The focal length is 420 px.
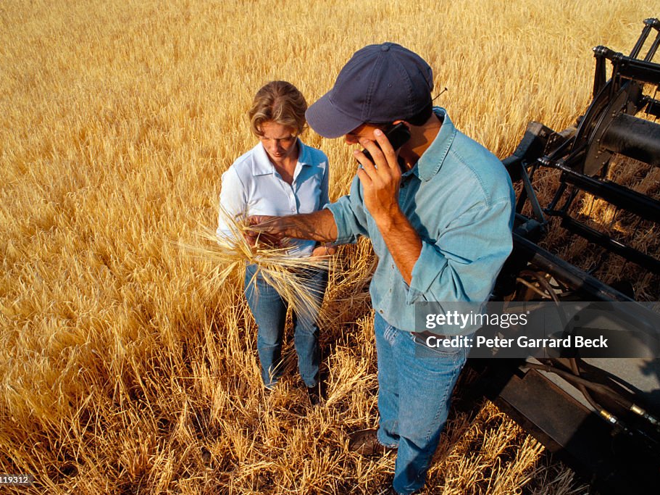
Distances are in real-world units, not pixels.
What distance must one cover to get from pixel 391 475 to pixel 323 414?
1.51ft

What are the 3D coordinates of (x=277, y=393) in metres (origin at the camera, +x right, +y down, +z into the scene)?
(-0.29, 0.80, 2.30)

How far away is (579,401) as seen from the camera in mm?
1990

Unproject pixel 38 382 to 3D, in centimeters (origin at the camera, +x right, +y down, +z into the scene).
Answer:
(-136, 63, 199)

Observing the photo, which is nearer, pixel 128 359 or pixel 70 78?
pixel 128 359

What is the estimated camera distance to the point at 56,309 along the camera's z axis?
7.90 ft

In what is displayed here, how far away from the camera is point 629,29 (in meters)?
7.42

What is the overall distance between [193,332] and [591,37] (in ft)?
26.7

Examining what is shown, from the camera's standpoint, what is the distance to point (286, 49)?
7.33 meters

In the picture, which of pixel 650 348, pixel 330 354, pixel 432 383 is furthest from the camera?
pixel 330 354

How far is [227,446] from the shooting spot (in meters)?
2.08

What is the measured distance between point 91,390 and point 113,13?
12481mm

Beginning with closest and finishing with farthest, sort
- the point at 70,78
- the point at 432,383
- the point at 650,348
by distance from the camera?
the point at 432,383, the point at 650,348, the point at 70,78

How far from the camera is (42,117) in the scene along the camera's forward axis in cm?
540

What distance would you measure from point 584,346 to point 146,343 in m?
2.36

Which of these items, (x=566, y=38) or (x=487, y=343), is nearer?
(x=487, y=343)

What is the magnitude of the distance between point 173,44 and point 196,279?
24.4 feet

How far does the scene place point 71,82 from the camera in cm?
672

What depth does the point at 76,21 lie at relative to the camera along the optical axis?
10.7 m

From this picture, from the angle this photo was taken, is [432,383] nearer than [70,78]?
Yes

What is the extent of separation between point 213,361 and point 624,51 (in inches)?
342

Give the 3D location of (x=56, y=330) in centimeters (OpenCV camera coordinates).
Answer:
(-141, 43, 219)

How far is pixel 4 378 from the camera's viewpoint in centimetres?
195
